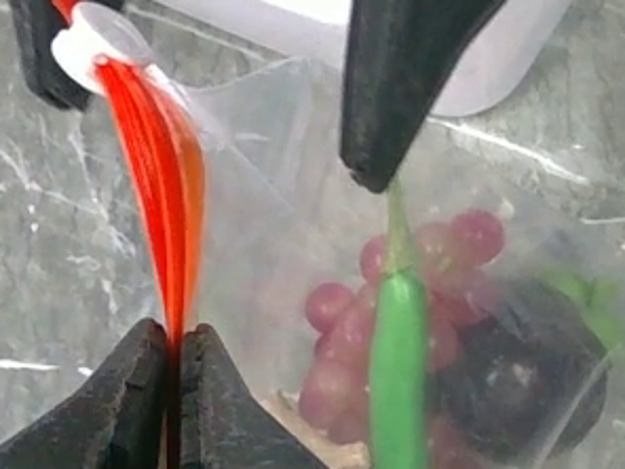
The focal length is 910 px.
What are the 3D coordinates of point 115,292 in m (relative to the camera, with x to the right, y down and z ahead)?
(-0.093, 0.027, 0.419)

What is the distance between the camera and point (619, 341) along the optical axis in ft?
1.151

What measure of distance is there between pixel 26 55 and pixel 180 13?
308mm

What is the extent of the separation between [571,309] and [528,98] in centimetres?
9.4

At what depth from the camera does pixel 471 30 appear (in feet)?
0.484

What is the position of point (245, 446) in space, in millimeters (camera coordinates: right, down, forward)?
(-7, 22, 94)

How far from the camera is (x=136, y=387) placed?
11.0 centimetres

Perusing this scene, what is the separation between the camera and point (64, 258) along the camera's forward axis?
0.434m

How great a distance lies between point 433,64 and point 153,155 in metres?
0.045

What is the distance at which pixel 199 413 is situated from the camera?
0.102 meters

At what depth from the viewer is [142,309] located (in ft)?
1.354

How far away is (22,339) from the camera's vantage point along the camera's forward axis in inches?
16.78

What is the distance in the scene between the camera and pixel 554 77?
1.286 ft

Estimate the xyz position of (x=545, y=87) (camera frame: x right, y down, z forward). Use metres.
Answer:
(0.095, -0.061, 0.392)

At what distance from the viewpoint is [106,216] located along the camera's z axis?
0.435m

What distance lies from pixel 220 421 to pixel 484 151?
307 mm
